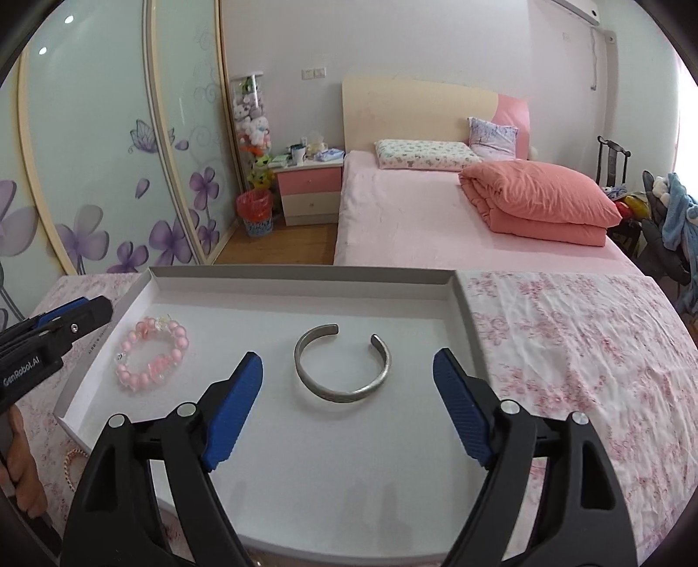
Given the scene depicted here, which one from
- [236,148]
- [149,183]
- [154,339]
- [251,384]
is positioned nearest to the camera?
[251,384]

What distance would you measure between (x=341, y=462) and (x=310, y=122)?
6.962 feet

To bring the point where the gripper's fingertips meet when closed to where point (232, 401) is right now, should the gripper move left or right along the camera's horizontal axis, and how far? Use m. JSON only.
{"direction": "left", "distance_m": 0.040}

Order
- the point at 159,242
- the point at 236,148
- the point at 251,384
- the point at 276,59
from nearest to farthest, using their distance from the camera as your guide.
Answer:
the point at 251,384, the point at 159,242, the point at 276,59, the point at 236,148

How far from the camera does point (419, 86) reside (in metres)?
1.503

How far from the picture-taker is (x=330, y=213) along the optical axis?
6.127 ft

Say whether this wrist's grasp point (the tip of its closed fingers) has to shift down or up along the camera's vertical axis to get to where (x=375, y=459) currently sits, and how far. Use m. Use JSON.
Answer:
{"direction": "down", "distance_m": 0.070}

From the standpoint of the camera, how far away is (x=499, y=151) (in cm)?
156.6

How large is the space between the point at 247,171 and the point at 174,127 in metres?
0.761

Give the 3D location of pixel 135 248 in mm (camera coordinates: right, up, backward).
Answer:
(-993, 160, -959)

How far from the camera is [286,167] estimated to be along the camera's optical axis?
166.3 cm

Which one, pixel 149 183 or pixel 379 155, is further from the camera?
pixel 379 155

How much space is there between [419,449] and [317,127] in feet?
6.931

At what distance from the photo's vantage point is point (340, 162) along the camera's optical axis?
1.649 metres

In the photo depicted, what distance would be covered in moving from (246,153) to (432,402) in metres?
2.060

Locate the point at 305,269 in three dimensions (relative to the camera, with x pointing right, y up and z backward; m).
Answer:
(-0.038, 0.012, -0.238)

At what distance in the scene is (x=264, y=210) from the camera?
1.757 meters

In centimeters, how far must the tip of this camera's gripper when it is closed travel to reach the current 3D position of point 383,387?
6.3

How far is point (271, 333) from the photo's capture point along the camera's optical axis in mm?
217

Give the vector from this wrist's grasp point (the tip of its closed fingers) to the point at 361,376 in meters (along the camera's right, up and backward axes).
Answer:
(0.009, -0.030, -0.054)

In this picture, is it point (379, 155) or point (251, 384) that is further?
point (379, 155)

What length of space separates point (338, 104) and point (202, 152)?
103.0cm

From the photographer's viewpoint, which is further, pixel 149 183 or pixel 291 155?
pixel 291 155

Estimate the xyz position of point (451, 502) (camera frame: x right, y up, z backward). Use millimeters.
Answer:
(60, -126, -108)

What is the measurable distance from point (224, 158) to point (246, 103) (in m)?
0.453

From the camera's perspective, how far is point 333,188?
1.741 m

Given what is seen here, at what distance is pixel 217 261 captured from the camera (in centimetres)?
167.0
